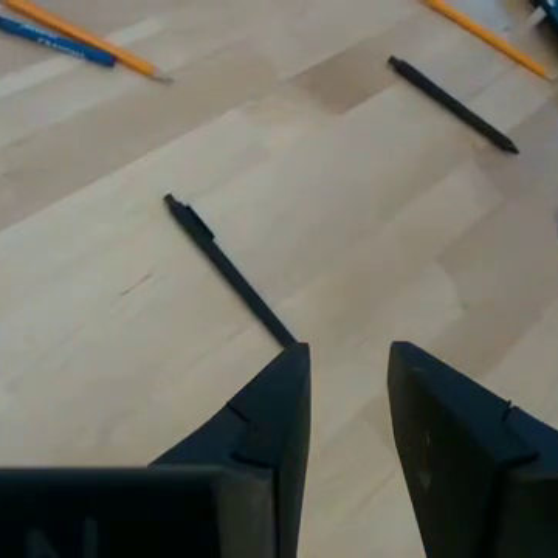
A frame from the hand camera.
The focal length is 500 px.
(1) how far forward must the claw go to be level with the pen at column 230, row 268
Answer in centimetres. No need to be exact. Answer in JSON.
Solution: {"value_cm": 23}
(2) Tell me the sideways offset of the pen at column 230, row 268 relative to the end effector. Answer in centimetres. No need to be exact. Answer in JSON. Count right as positive.
Solution: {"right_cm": -6}
